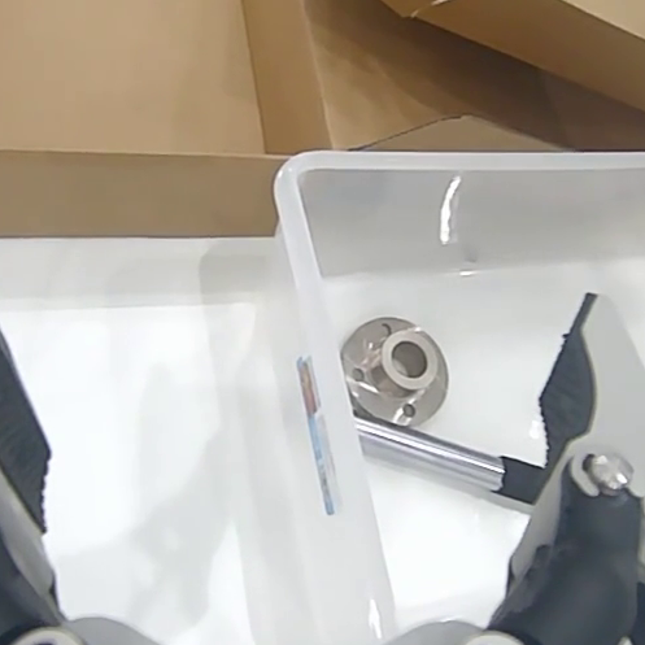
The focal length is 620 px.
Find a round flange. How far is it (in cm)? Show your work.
Pixel: (392, 365)
Edge pixels: (377, 317), (413, 424)
Span in pixels = sqrt((413 - 377)**2 + (424 - 317)**2) = 113 px
Real span ~ 5.6 cm
Depth = focal length * real span / span in pixels = 620 * 5.6 / 113 = 30.7 cm
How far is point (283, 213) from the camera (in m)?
0.240
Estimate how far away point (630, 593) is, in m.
0.071
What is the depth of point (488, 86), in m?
0.357
